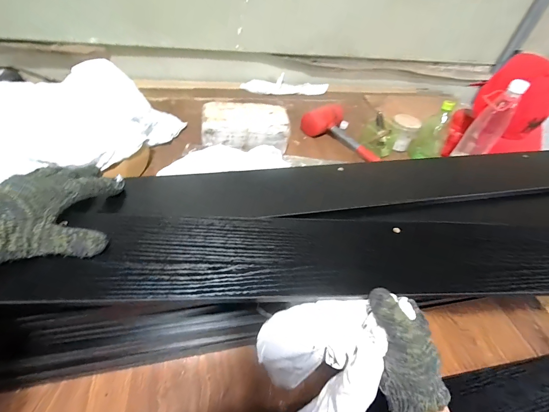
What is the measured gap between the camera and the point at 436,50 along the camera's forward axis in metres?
1.156

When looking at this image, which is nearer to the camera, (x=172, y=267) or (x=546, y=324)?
(x=172, y=267)

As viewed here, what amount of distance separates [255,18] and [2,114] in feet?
2.524

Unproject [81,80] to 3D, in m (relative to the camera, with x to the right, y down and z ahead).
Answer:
(-0.431, -0.280, 0.636)

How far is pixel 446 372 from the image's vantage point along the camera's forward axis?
0.457m

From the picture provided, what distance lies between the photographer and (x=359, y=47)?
1.087 metres

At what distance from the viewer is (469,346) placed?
0.493m

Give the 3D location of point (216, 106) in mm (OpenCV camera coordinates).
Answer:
(-150, -258, 738)

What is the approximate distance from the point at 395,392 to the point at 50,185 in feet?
1.345

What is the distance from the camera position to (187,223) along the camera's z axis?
0.323 m

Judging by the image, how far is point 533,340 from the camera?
1.681ft

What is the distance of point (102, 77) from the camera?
0.639m

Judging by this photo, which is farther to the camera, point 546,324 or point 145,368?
point 546,324

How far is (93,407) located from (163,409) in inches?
3.64

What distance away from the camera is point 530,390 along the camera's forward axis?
43.7 centimetres

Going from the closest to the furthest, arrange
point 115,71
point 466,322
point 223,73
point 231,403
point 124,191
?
1. point 124,191
2. point 231,403
3. point 466,322
4. point 115,71
5. point 223,73

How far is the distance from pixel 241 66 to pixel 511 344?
1082mm

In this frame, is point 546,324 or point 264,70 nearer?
point 546,324

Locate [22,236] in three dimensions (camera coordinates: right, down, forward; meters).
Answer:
(-0.229, 0.028, 0.259)

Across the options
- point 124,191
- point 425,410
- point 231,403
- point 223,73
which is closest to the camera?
point 425,410

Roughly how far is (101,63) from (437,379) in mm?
808

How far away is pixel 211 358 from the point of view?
1.435 feet

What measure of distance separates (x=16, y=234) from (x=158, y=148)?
0.532 m
